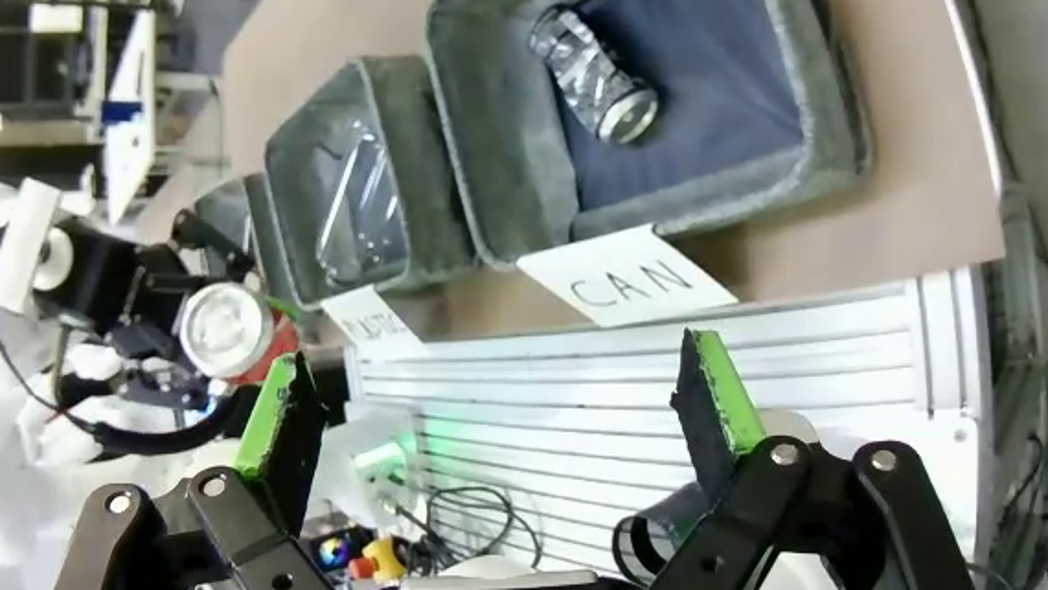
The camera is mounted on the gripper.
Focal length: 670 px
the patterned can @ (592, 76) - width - 0.05 m
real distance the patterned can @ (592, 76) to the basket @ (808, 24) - 0.17 m
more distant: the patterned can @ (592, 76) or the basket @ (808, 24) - The patterned can
